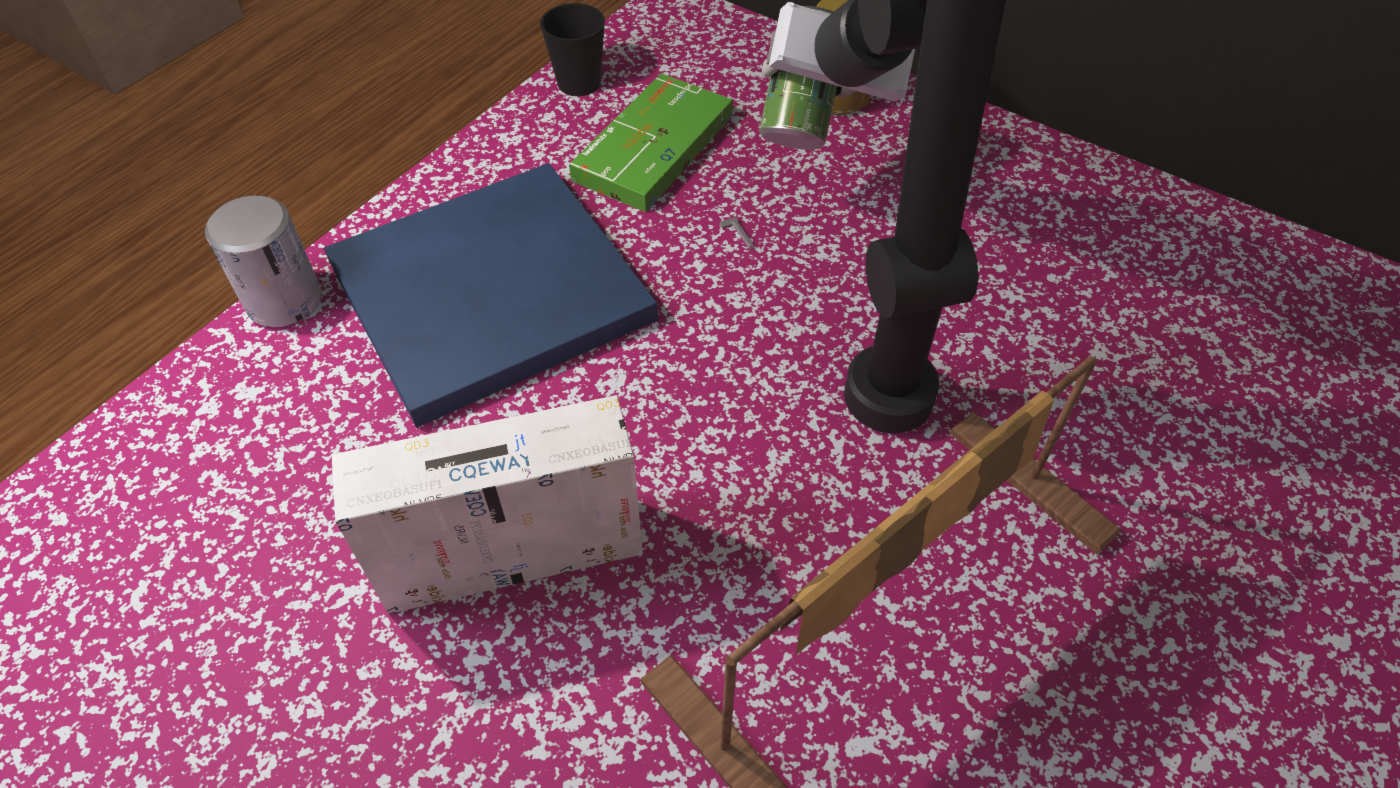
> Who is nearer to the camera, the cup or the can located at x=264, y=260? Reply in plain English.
The can is closer.
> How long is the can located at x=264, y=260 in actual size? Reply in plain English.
Maybe 4.9 inches.
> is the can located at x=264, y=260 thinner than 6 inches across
yes
